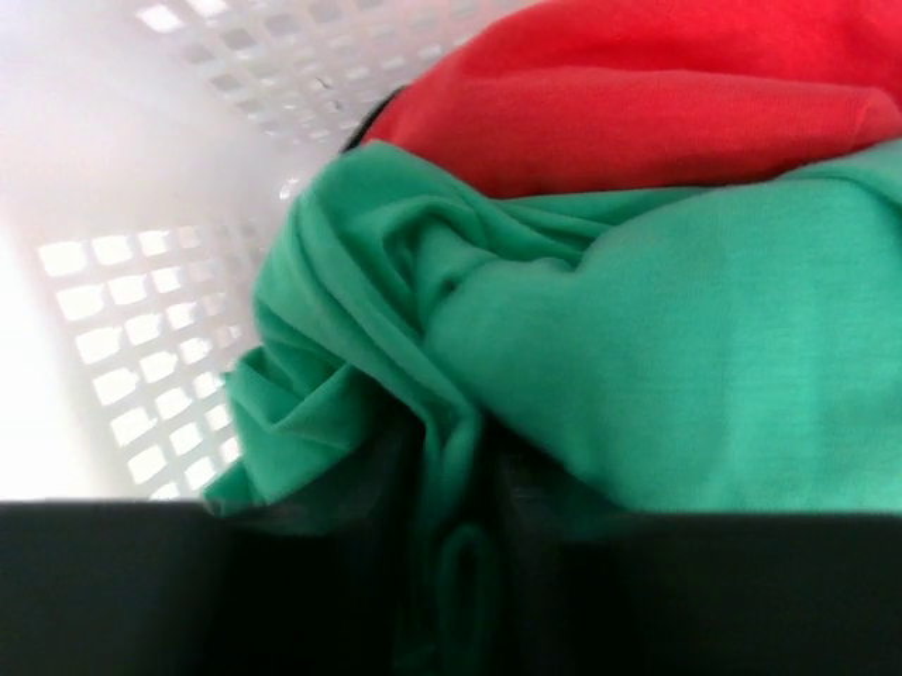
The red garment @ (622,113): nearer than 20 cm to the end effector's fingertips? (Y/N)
Y
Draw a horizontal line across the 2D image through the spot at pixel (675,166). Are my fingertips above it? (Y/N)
N
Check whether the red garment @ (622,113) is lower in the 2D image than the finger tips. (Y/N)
N
